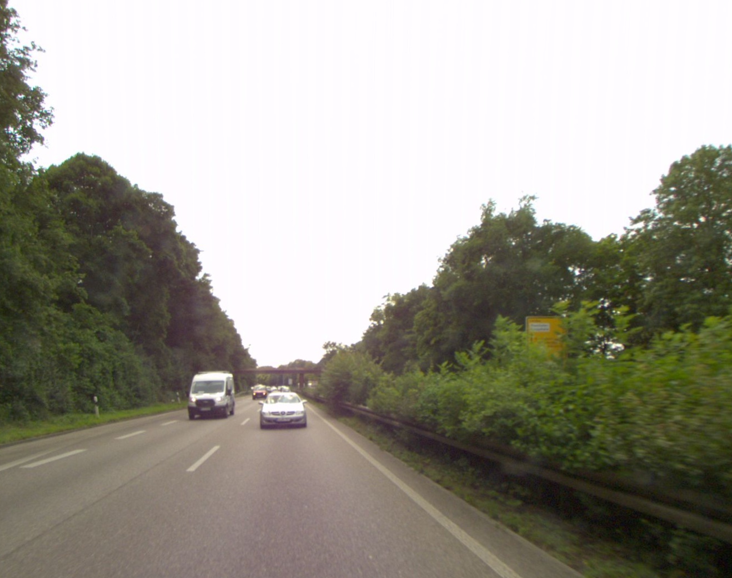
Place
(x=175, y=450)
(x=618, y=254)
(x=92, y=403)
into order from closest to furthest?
1. (x=175, y=450)
2. (x=92, y=403)
3. (x=618, y=254)

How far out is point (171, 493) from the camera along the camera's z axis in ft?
24.0

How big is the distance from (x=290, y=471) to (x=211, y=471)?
1.62 meters

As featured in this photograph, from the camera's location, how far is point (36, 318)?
16.8 metres

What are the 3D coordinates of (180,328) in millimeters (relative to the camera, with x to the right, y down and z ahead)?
(-22273, 4601, 57881)

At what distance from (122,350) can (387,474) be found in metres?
30.1

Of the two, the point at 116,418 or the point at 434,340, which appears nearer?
the point at 116,418

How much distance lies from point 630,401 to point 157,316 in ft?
150

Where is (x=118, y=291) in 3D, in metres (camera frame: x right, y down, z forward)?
(-19.59, 0.01, 37.78)

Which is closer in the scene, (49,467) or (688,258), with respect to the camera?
(49,467)

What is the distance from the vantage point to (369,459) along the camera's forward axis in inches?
425

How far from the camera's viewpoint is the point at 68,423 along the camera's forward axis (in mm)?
18849

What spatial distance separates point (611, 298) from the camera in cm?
4101

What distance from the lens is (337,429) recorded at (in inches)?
714

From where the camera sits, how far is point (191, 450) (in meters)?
12.6

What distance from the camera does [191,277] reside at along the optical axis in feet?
197

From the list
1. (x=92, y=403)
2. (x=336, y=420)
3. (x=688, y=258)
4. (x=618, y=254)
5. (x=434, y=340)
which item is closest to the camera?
(x=336, y=420)

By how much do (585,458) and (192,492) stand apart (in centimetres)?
565

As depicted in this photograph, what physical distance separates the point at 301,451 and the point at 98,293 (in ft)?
101

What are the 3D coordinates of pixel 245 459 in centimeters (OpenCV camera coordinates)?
(-279, 387, 1082)

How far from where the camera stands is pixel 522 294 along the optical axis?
142ft

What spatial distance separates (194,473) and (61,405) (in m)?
17.1
